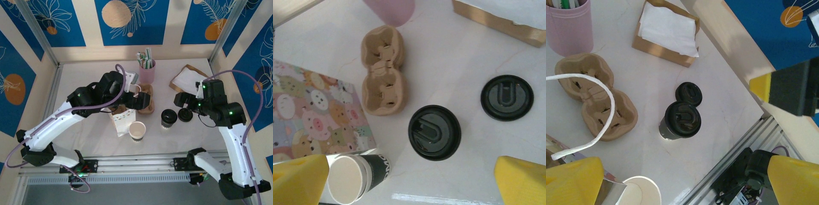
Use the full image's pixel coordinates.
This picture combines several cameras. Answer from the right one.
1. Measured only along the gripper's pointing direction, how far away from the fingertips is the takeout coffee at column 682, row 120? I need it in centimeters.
25.0
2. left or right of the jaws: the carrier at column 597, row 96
left
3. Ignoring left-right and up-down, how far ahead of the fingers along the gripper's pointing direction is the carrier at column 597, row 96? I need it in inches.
10.6
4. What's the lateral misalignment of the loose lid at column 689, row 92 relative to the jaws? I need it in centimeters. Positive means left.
-1.5
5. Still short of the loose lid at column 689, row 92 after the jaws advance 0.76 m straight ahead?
no
